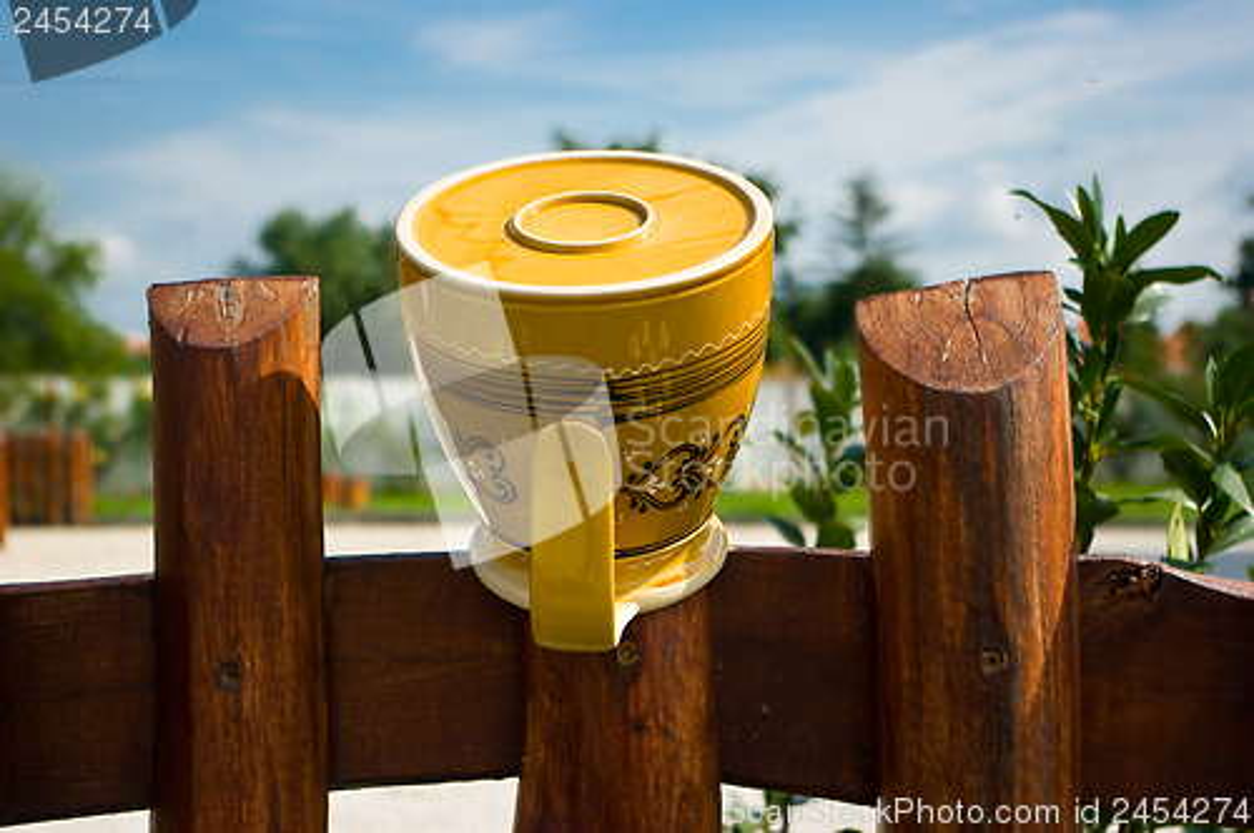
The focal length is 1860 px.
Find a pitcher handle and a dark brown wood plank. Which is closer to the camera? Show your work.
Pitcher handle: at (575, 540), depth ≈ 73.2 cm
Dark brown wood plank: at (796, 671), depth ≈ 83.0 cm
Depths: 73.2 < 83.0
Closer to the camera: pitcher handle
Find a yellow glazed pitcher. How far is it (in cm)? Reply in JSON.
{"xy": [588, 372], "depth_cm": 73.2}
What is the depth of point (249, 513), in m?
0.795
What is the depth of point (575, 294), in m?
0.719
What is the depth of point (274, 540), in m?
0.799
